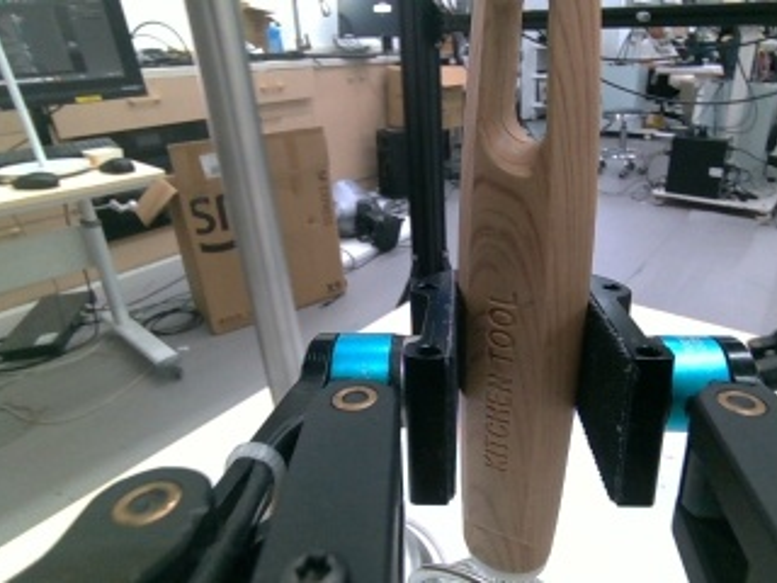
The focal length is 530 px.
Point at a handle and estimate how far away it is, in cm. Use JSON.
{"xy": [530, 178], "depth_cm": 8.4}
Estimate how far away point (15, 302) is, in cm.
206.3
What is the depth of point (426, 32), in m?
1.328
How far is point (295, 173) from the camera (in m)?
1.864
